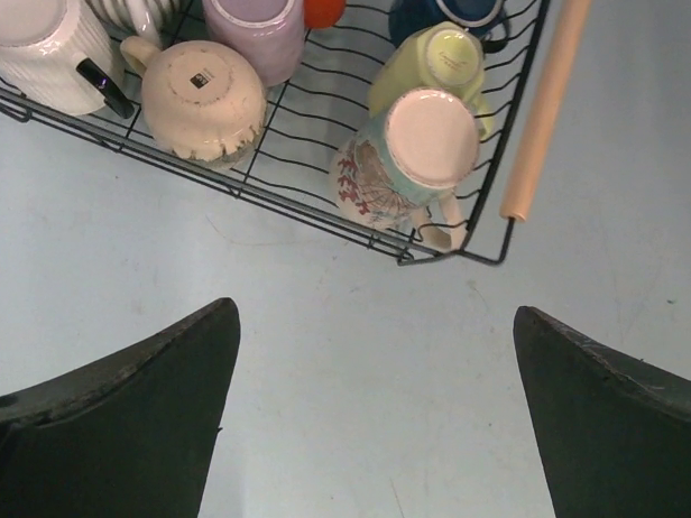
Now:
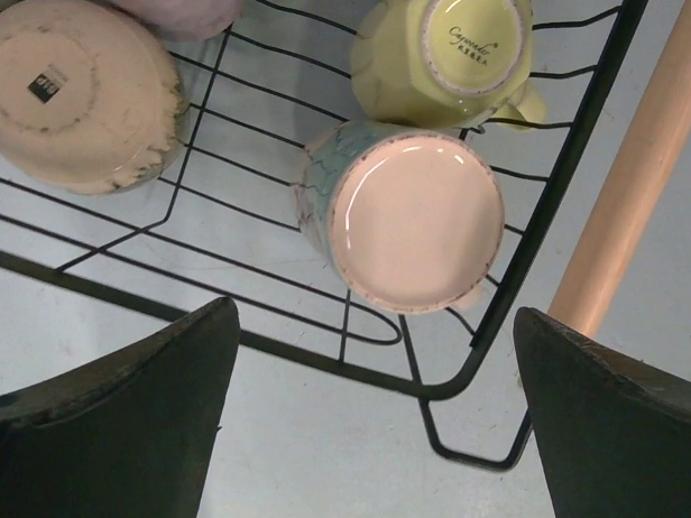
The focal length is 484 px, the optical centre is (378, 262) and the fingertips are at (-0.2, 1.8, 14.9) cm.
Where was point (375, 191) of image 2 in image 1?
[407, 121]
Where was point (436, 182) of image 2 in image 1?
[440, 115]
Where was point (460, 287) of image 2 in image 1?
[459, 175]
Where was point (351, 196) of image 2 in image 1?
[395, 123]
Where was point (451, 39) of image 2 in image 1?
[441, 58]
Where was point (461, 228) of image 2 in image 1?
[456, 141]
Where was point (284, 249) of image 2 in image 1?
[312, 233]
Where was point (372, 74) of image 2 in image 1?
[395, 82]
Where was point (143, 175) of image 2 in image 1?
[240, 147]
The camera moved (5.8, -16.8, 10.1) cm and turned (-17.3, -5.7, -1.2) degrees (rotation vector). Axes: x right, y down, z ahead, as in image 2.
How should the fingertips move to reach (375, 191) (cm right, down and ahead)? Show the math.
Match in image 1: (407, 121)
Lens distortion: small
Without the rotation = (407, 121) rotated by (17.3, 5.7, 1.2) degrees = (470, -61)
Shift in y = -61 - 191 = -252 px
Pixels from centre = -61 - 262 = -323 px
Depth = (focal length * move down - pixels from centre * move ahead) / shift = (484 * (-16.8) - (-323) * 10.1) / (-252) = (-8131.2 - (-3262.3)) / (-252) = -4868.9 / (-252) = 19.3 cm
Right of the camera = (x - centre x) * depth / focal length = (375 - 378) * 19.3 / 484 = -0.1 cm
Down from the camera = (y - centre y) * depth / focal length = (191 - 262) * 19.3 / 484 = -2.8 cm
From the fingertips = (right, down, depth) - fingertips = (-0.1, -2.8, 19.3) - (-0.2, 1.8, 14.9) = (0.1, -4.6, 4.4) cm
Between the fingers? no
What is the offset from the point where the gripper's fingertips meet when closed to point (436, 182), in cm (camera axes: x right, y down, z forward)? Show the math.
Match in image 1: (440, 115)
Lens distortion: small
Without the rotation = (440, 115) rotated by (17.3, 5.7, 1.2) degrees = (509, -70)
Shift in y = -70 - 182 = -252 px
Pixels from centre = -70 - 262 = -332 px
Depth = (focal length * move down - pixels from centre * move ahead) / shift = (484 * (-16.8) - (-332) * 10.1) / (-252) = (-8131.2 - (-3353.2)) / (-252) = -4778 / (-252) = 19.0 cm
Right of the camera = (x - centre x) * depth / focal length = (436 - 378) * 19.0 / 484 = 2.3 cm
Down from the camera = (y - centre y) * depth / focal length = (182 - 262) * 19.0 / 484 = -3.1 cm
From the fingertips = (right, down, depth) - fingertips = (2.3, -3.1, 19.0) - (-0.2, 1.8, 14.9) = (2.5, -4.9, 4.1) cm
Between the fingers? no
